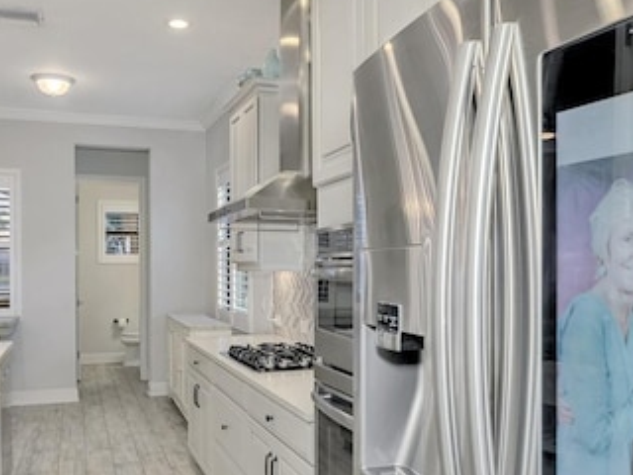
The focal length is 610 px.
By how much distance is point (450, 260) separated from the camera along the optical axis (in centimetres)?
95

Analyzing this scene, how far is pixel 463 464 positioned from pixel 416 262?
0.39 meters

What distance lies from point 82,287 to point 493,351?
320 inches

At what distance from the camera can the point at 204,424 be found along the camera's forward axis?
372cm

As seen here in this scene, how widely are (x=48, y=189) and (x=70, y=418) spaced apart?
2.26 m

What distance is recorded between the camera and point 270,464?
2478mm

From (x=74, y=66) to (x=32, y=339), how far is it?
9.23 ft

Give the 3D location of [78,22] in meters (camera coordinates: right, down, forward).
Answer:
(-1.46, -1.31, 3.71)

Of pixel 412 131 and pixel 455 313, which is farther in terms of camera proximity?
pixel 412 131

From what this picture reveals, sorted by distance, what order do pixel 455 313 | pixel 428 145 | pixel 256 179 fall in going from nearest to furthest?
pixel 455 313 → pixel 428 145 → pixel 256 179

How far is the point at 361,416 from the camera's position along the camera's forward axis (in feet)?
4.62

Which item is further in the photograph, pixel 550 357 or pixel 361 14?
pixel 361 14

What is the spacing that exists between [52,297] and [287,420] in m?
4.47

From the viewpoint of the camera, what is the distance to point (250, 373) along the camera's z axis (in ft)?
9.38

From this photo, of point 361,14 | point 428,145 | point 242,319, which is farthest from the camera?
point 242,319

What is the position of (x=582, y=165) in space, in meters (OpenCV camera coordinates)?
(0.34, -0.09, 0.82)

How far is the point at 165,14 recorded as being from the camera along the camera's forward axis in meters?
3.63

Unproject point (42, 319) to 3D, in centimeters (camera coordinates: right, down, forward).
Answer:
(-274, 82, 591)

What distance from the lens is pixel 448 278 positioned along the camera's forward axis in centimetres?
95

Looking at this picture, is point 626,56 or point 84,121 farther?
point 84,121

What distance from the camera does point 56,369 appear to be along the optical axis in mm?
5904

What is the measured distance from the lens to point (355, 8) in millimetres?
2062

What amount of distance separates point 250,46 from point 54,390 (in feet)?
12.9
